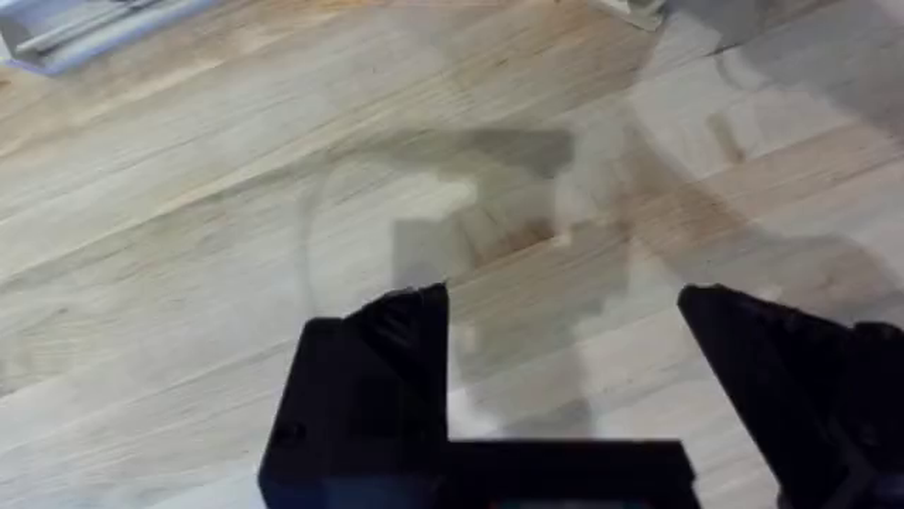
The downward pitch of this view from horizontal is 84°.
